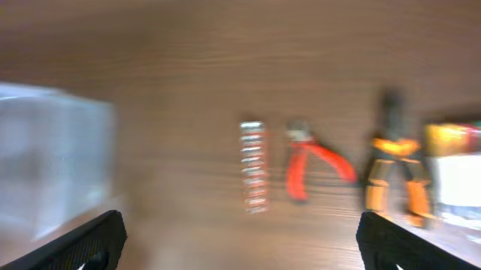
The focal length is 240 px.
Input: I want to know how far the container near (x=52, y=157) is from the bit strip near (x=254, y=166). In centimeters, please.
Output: 35.8 centimeters
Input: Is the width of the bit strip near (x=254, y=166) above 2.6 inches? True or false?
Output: False
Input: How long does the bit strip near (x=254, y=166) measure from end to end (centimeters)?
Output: 12.6 centimeters
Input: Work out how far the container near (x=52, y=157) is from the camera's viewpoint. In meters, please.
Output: 0.422 meters
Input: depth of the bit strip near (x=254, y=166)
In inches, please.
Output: 13.0 inches
